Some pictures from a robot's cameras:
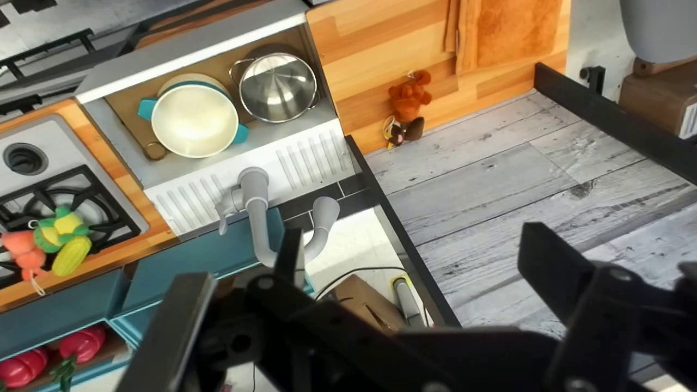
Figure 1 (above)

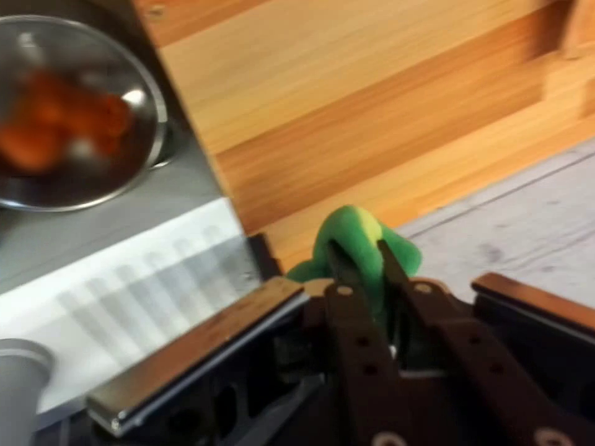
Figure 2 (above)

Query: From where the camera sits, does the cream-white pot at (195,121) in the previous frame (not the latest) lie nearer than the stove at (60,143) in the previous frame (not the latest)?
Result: no
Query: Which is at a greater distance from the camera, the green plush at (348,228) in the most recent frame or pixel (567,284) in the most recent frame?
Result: pixel (567,284) in the most recent frame
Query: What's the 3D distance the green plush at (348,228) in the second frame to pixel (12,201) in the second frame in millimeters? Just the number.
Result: 219
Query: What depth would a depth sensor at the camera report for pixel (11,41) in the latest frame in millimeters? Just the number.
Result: 234
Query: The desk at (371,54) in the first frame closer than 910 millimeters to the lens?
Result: yes
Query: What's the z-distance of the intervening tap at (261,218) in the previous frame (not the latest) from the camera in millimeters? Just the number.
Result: 576
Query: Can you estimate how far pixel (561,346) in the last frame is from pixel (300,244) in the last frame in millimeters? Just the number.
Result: 192
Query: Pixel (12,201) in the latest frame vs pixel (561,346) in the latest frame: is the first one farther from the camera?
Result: yes
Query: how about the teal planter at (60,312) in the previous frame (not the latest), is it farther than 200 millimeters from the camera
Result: yes
